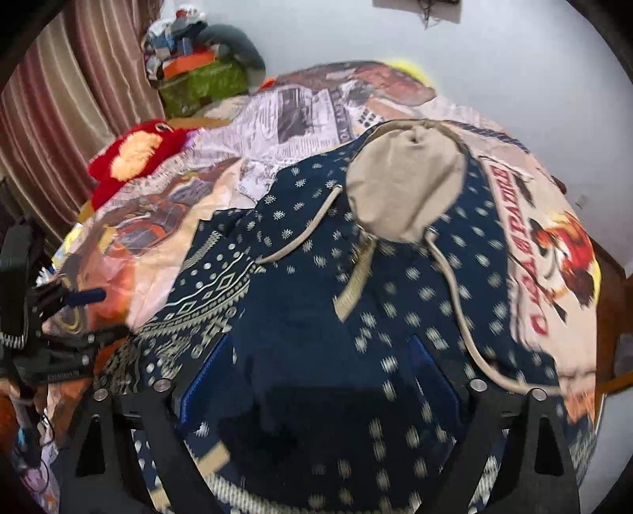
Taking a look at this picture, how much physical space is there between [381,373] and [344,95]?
48.9 centimetres

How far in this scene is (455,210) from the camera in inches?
7.81

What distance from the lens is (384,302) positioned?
0.193m

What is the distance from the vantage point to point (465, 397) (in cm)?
6.6

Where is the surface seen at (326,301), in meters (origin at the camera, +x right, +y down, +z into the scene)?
(0.007, 0.030, 0.209)

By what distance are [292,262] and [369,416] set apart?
14.8cm

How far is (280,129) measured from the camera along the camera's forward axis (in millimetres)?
398

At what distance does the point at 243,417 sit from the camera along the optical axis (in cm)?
15.4

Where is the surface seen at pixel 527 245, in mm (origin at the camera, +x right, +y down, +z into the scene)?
(257, -26, 216)

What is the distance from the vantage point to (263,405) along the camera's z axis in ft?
0.520

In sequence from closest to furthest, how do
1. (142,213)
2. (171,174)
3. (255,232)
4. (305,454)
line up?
(305,454)
(255,232)
(142,213)
(171,174)

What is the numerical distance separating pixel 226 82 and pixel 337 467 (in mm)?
1700

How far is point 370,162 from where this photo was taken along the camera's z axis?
24.0cm

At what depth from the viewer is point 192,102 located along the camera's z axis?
1040 millimetres

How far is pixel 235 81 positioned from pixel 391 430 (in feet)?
5.714

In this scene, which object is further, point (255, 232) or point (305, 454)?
point (255, 232)

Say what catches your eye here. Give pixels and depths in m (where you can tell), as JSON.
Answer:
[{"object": "green box", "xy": [202, 85], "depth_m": 0.969}, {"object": "printed bedsheet", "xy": [301, 115], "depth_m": 0.399}, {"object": "wooden floor", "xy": [609, 285]}, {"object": "dark blue patterned garment", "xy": [317, 316], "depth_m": 0.201}]

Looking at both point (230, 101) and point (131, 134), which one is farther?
point (230, 101)
